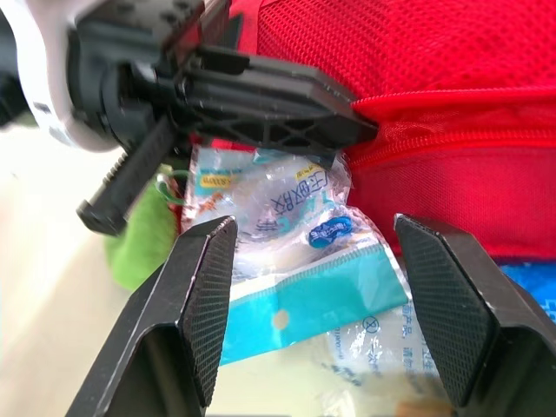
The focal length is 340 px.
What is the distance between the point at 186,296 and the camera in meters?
0.062

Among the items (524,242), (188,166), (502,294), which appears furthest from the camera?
(188,166)

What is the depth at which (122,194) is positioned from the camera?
109 mm

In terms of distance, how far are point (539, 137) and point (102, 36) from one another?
136 mm

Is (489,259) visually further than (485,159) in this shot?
No

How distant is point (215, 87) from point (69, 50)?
4.7 cm

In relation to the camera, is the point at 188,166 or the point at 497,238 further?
the point at 188,166

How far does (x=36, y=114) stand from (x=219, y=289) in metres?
0.089

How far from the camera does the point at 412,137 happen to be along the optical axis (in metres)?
0.117

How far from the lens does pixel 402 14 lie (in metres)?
0.130

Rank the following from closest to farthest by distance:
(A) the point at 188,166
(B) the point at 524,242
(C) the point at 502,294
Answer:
(C) the point at 502,294 → (B) the point at 524,242 → (A) the point at 188,166

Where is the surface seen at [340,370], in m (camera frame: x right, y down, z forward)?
(0.021, 0.056, 0.114)

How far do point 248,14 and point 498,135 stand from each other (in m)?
0.143

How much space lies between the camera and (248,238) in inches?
5.45

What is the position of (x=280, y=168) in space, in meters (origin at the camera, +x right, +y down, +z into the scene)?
(0.001, -0.016, 0.136)

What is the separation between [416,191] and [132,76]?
0.343 ft

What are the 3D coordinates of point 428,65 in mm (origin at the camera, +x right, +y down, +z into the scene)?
(54, -51, 119)

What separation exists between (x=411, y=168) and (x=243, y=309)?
80 millimetres

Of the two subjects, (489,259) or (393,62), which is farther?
(393,62)

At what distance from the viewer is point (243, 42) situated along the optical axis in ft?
0.587

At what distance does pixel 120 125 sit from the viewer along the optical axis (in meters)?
0.116

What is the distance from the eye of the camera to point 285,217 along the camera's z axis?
13.5 cm

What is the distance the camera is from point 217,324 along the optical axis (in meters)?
0.077
